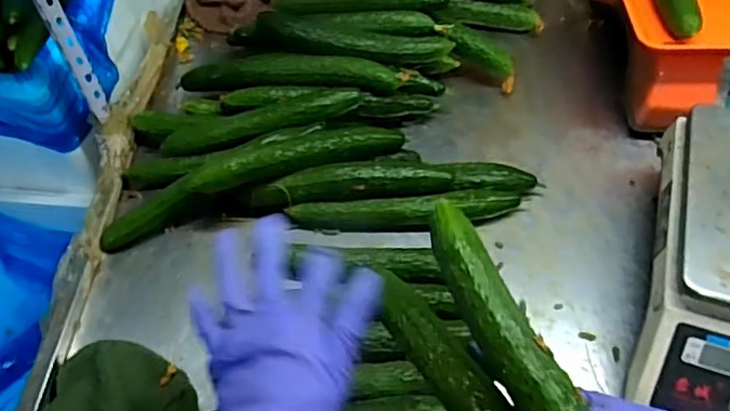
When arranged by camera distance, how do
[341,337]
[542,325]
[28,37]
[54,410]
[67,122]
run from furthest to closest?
[28,37], [67,122], [542,325], [54,410], [341,337]

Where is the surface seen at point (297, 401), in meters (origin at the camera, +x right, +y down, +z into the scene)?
(-0.042, 0.121, 0.370)

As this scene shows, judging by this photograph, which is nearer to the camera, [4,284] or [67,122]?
[67,122]

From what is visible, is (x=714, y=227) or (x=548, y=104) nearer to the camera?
(x=714, y=227)

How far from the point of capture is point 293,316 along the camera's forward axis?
406 millimetres

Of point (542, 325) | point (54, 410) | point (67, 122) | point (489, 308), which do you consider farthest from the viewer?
point (67, 122)

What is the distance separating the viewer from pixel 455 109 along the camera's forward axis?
30.60 inches

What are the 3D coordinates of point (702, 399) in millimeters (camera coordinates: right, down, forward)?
(274, 158, 516)

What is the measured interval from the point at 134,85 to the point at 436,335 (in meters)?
0.569

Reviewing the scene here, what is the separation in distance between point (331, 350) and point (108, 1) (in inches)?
21.84

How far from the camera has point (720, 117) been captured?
611 millimetres

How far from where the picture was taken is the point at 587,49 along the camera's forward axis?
853mm

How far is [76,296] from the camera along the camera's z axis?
2.004 feet

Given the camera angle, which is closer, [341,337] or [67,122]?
[341,337]

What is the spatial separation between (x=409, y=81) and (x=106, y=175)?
0.368 metres

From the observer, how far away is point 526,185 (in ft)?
2.227

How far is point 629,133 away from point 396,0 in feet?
1.055

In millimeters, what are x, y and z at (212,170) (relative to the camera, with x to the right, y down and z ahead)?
(-159, -36, 620)

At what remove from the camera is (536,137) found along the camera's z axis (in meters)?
0.751

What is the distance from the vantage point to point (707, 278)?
19.85 inches

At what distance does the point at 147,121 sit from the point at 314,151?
22.4 centimetres

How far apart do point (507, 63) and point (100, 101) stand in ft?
1.618

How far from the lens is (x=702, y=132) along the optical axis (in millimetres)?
599
